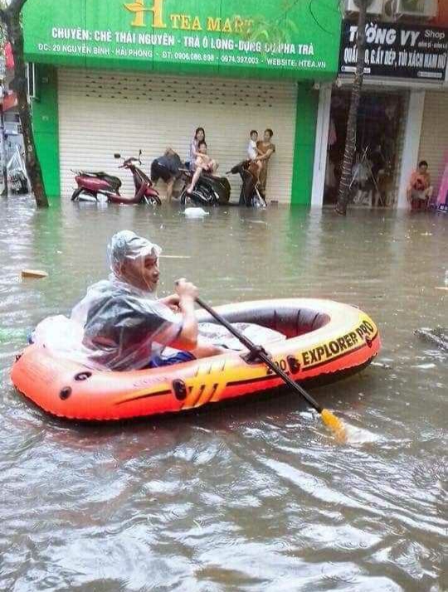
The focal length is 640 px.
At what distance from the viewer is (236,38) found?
44.1 ft

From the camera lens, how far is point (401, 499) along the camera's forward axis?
8.11 ft

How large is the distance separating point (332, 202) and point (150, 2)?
6.26 m

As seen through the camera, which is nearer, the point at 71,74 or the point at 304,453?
the point at 304,453

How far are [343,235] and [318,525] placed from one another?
779cm

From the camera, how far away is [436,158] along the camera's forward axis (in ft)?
51.8

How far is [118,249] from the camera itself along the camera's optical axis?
3.09 metres

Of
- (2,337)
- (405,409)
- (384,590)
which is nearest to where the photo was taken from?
(384,590)

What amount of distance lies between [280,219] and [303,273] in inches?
206

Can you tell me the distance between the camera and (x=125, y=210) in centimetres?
1244

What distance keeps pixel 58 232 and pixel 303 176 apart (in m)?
8.10

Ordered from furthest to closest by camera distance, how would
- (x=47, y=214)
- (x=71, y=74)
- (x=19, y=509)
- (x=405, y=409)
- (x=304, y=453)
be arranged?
(x=71, y=74) > (x=47, y=214) > (x=405, y=409) > (x=304, y=453) > (x=19, y=509)

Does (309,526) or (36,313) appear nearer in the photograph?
(309,526)

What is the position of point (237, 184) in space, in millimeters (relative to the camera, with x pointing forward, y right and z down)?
(15219, 324, -2637)

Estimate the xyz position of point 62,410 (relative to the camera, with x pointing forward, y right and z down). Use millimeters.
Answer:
(3043, -762, 539)

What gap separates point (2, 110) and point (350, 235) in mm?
10566

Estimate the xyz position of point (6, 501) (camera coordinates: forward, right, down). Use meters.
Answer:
(2.40, -0.81, 0.77)

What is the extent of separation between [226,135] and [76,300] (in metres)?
10.5

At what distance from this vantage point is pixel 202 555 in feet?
6.89

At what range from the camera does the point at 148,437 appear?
299 cm

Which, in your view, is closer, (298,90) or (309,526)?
(309,526)

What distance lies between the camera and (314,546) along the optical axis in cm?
217

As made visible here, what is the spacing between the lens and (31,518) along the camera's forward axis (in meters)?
2.30
